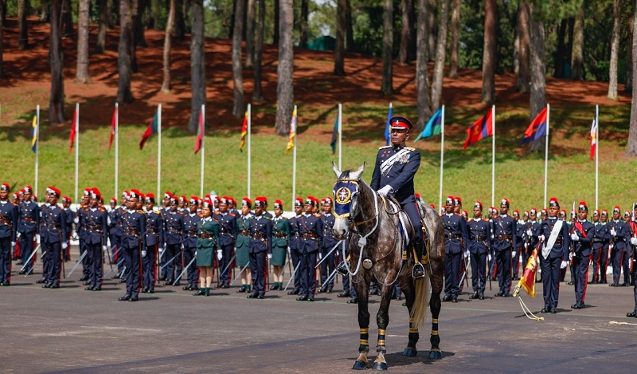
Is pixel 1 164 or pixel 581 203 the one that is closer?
pixel 581 203

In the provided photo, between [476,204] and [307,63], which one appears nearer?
[476,204]

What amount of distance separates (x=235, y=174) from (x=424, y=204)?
91.5 feet

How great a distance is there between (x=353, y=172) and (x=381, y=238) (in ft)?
3.11

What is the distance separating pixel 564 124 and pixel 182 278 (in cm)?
2749

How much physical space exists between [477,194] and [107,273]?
1684cm

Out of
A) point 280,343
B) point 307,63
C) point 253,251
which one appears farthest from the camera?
point 307,63

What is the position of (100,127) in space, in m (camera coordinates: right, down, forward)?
(-10.73, -2.90, 46.62)

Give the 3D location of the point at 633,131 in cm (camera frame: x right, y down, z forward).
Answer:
(1295, -229, 3894)

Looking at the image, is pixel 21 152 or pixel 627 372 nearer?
pixel 627 372

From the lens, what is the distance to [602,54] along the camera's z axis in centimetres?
7512

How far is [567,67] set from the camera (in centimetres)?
7081

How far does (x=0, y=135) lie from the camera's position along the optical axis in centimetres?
4591

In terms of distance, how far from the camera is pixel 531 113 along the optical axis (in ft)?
133

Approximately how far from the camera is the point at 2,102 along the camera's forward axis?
50.8 meters

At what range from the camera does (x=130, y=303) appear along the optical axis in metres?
17.8

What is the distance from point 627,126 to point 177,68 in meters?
27.0

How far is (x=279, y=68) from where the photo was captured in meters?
42.3

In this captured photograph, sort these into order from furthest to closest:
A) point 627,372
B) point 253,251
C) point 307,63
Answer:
point 307,63, point 253,251, point 627,372

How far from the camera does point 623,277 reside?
27.1 m

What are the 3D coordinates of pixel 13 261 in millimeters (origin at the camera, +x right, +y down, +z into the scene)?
(-9160, 2227, 28469)

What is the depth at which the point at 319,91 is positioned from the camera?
5438 centimetres

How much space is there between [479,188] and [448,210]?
57.2 feet
